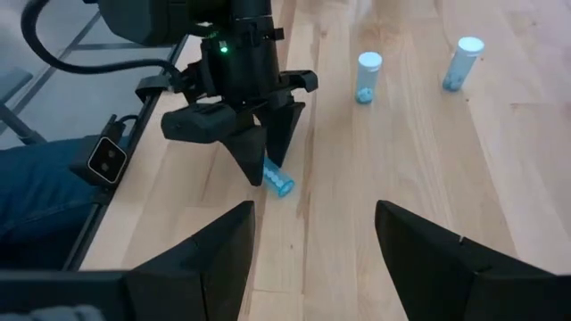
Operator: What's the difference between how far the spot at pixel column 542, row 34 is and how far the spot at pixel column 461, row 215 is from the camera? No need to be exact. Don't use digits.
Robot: five inches
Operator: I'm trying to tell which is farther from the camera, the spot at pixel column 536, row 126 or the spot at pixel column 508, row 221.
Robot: the spot at pixel column 536, row 126
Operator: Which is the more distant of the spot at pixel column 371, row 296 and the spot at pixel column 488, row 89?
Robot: the spot at pixel column 488, row 89
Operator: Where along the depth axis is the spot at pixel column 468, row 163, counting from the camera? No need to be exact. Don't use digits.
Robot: twelve inches
